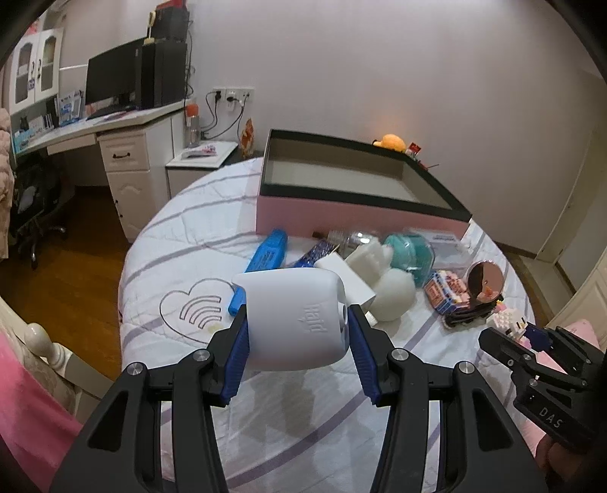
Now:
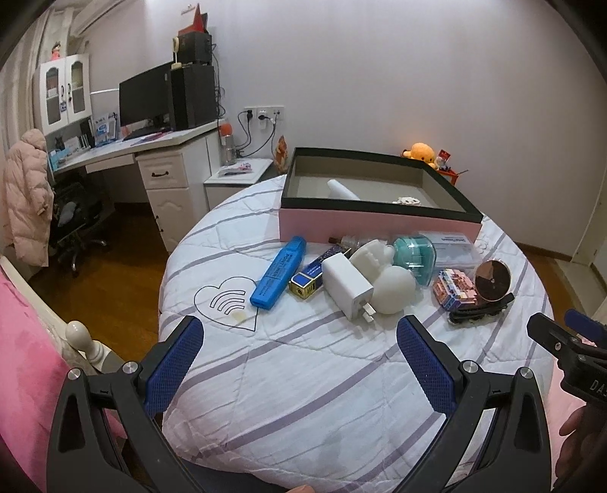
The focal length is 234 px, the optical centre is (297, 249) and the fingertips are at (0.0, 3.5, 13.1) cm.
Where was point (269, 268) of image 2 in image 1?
[248, 268]
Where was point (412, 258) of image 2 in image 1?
[410, 260]
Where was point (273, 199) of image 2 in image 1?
[245, 185]
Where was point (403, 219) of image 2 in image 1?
[393, 215]
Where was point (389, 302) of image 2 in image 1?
[389, 309]
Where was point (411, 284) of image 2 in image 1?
[411, 288]
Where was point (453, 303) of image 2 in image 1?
[448, 307]
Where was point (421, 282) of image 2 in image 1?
[417, 286]
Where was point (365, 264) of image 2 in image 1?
[365, 267]
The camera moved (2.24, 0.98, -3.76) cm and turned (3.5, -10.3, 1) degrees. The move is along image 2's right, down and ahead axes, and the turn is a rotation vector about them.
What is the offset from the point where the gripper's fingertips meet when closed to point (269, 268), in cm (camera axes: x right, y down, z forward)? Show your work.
Match in image 1: (248, 268)
Lens distortion: small
With the camera's turn undone = (248, 268) rotated by (-3.5, 10.3, -1) degrees = (291, 282)
Shift in x = 291 − 269 = 22 px
Pixels from centre = 291 − 297 = -6 px
Depth = (focal length × move right − pixels from centre × move ahead) ÷ shift = (234 × 2.24 − (-6) × (-3.76)) ÷ 22 = (524.16 − 22.56) ÷ 22 = 501.6 ÷ 22 = 22.8 cm
Right of the camera = (x − centre x) × depth ÷ focal length = (269 − 297) × 22.8 ÷ 234 = -2.7 cm
Down from the camera = (y − centre y) × depth ÷ focal length = (268 − 249) × 22.8 ÷ 234 = 1.9 cm
From the fingertips = (right, down, depth) − fingertips = (-2.7, 1.9, 22.8) − (0.0, 3.5, 13.1) = (-2.7, -1.6, 9.7) cm
Would the fingertips close on that exact spot? no
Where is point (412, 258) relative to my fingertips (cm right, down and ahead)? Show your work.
Match in image 1: (410, 260)
Lens distortion: small
With the camera's turn undone = (410, 260) rotated by (-3.5, 10.3, -1) degrees = (469, 274)
Shift in x = 469 − 412 = 57 px
Pixels from centre = 469 − 297 = 172 px
Depth = (focal length × move right − pixels from centre × move ahead) ÷ shift = (234 × 2.24 − 172 × (-3.76)) ÷ 57 = (524.16 − (-646.72)) ÷ 57 = 1170.88 ÷ 57 = 20.5 cm
Right of the camera ≈ 11.0 cm
Down from the camera ≈ 0.9 cm
From the fingertips = (right, down, depth) − fingertips = (11.0, 0.9, 20.5) − (0.0, 3.5, 13.1) = (11.0, -2.6, 7.4) cm
Would the fingertips close on that exact spot? no
